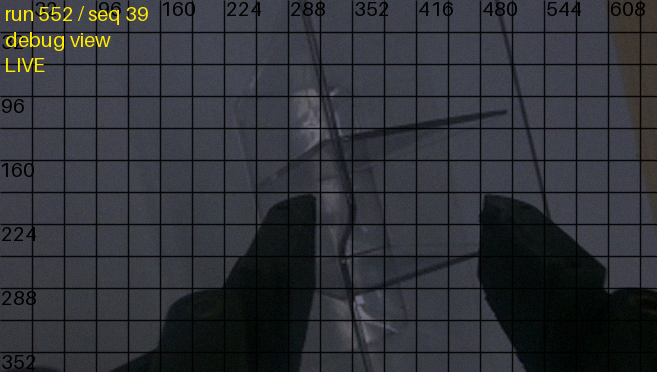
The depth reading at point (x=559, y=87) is 27.3 cm.
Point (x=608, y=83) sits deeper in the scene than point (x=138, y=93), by 9.9 cm.
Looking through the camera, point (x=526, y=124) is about 12.6 cm away.
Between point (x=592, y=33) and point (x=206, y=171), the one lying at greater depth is point (x=592, y=33).
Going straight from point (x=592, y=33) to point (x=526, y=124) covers 21.8 cm.
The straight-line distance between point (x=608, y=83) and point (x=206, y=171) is 26.5 cm.
